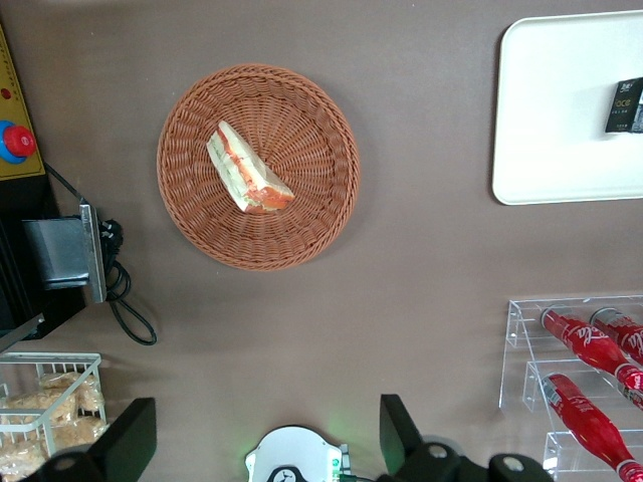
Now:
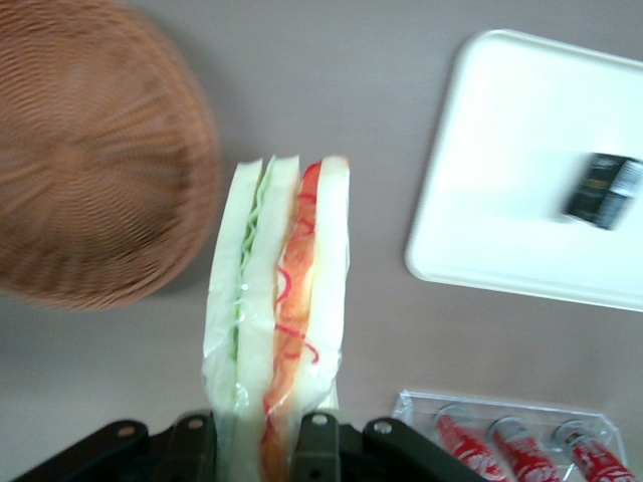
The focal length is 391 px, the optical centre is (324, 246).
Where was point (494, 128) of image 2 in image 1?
[537, 83]
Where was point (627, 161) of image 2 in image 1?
out of view
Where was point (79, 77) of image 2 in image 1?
[264, 119]
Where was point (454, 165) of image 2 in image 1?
[514, 117]
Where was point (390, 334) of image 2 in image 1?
[492, 254]
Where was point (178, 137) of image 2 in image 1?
[326, 141]
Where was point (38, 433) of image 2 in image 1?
[253, 374]
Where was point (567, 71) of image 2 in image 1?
[583, 31]
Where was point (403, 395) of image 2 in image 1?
[513, 302]
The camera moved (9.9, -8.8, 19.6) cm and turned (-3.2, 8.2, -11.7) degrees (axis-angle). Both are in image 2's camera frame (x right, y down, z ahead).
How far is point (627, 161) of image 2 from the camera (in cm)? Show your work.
Same point in image 1: out of view, so can't triangulate
Depth by eye: about 38.6 cm
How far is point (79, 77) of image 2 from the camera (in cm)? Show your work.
Same point in image 1: (264, 119)
Lens distortion: small
Corrected for the turn = (264, 119) rotated by (3.2, -8.2, 11.7) degrees = (235, 75)
Parallax in x = 235 - 79 = 156 px
Pixels from centre = 235 - 324 = -89 px
Depth = (focal length * move right - pixels from centre * move ahead) / parallax = (391 * 9.9 - (-89) * 19.6) / 156 = (3870.9 - (-1744.4)) / 156 = 5615.3 / 156 = 36.0 cm
